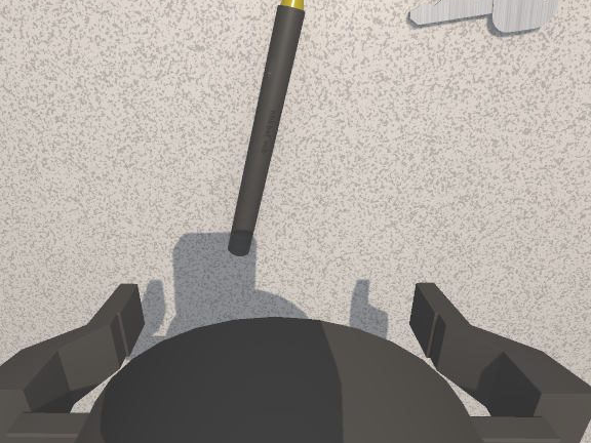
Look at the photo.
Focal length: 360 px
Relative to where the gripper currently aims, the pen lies 0.3 cm to the left and 6.3 cm up.
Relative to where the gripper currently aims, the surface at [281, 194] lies 0.3 cm to the right and 2.3 cm up.
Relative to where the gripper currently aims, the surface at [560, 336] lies 15.5 cm to the right and 5.7 cm down.
